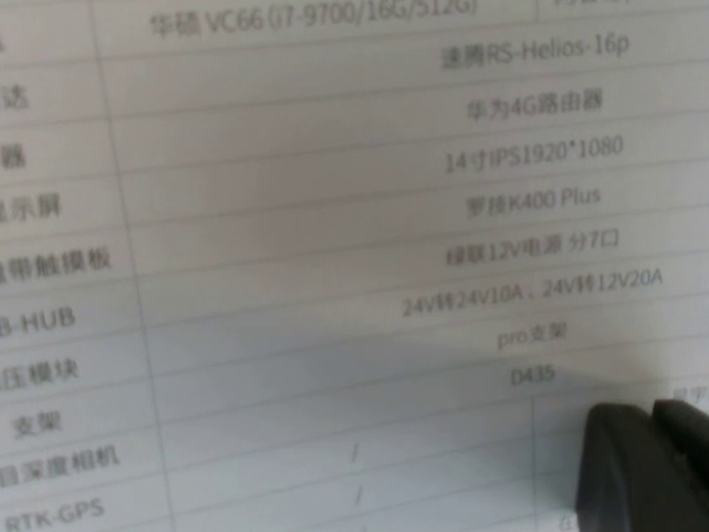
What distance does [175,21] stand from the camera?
0.290 ft

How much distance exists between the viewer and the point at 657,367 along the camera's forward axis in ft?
0.370

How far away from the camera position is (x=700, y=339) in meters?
0.113

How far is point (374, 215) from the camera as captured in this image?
98 mm

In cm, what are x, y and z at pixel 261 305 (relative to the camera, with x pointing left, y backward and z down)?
(1.2, -9.8, 0.5)

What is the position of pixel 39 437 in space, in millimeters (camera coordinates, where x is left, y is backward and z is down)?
(39, -97, 21)

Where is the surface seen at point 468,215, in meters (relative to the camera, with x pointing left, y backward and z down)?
(-0.015, -0.101, -0.006)

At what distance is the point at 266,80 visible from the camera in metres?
0.092

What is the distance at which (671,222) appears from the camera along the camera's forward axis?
0.353 feet

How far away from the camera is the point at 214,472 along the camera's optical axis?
0.103 meters

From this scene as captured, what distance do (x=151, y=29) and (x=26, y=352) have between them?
4.1 cm

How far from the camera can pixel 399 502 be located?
0.110 m

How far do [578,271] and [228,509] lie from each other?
0.056 meters

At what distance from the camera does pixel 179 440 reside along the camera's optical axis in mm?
101

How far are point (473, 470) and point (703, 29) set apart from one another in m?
0.066

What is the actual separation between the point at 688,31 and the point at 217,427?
79 millimetres

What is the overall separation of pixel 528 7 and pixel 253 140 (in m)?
0.037

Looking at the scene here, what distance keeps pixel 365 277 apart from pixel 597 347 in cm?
3.5
